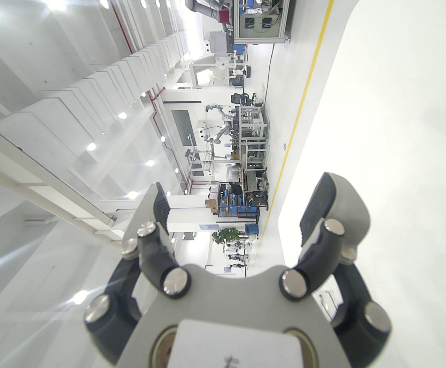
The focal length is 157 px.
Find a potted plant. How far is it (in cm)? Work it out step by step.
Pixel: (226, 236)
Opposite edges: (212, 238), (239, 233)
Size in the image = sqrt((239 - 212)^2 + (238 - 233)^2) = 27 px
Real size: about 114.2 cm
Depth = focal length * real size / size in the image = 157 * 114.2 / 27 = 664.1 cm
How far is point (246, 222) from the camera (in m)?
5.996
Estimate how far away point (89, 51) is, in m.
3.603
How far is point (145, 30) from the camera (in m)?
4.904
